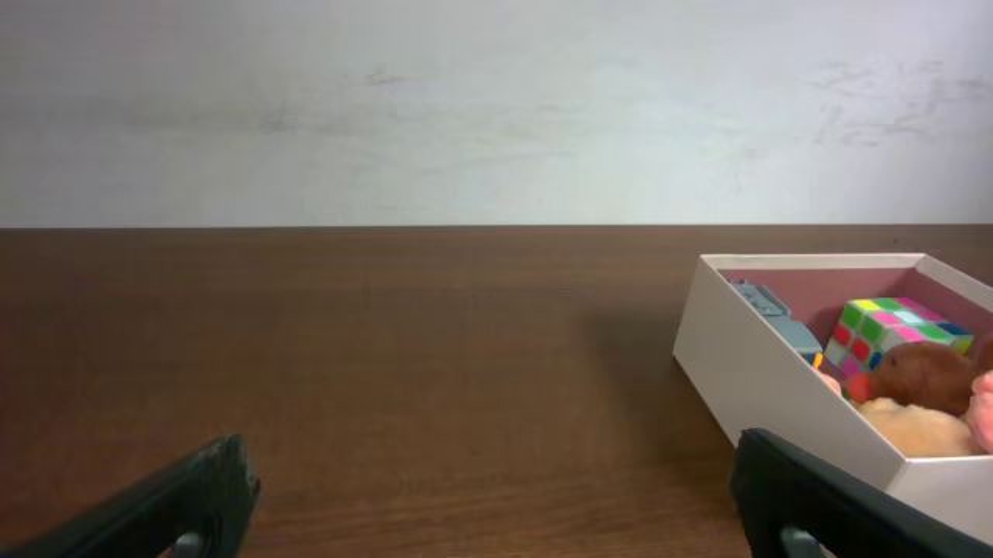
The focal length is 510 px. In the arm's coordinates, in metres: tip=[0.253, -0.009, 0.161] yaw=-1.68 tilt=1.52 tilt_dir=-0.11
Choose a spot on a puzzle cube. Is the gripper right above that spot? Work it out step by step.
Puzzle cube: at (885, 323)
Going straight down, the gripper lands: below the image
Gap right in the image ≈ 0.293 m
Gap up in the image ≈ 0.243 m
Image right, in the arm's axes = (cos(yaw), sin(yaw)) = (cos(-1.68), sin(-1.68)) = (-0.109, -0.994)
Image up, in the arm's axes = (-sin(yaw), cos(yaw)) = (0.994, -0.109)
Move = gap right · image right + gap up · image up = 0.293 · (-0.109, -0.994) + 0.243 · (0.994, -0.109) = (0.210, -0.318) m
Target = tip + move = (0.253, -0.009) + (0.210, -0.318) = (0.463, -0.327) m
Length of the move = √(0.210² + (-0.318)²) = 0.381 m
Lined up (within 0.02 m)? 0.381 ≥ 0.02, so no
